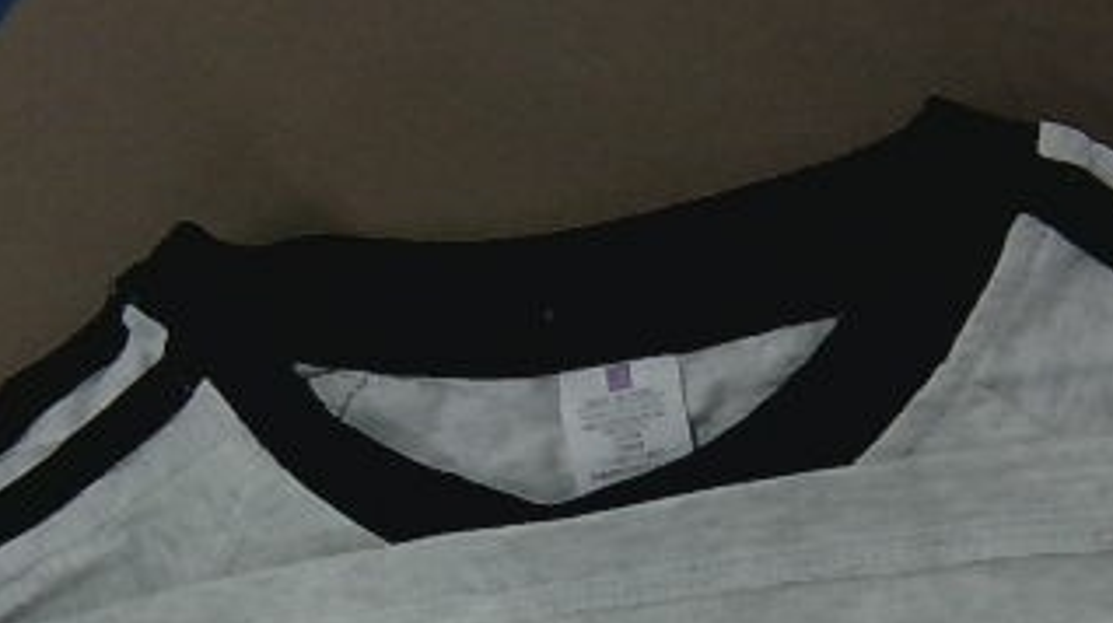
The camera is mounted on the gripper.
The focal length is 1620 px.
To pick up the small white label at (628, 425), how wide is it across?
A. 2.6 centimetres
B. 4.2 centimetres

A. 2.6 centimetres

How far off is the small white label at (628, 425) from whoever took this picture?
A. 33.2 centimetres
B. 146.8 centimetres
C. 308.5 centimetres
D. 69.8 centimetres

A. 33.2 centimetres

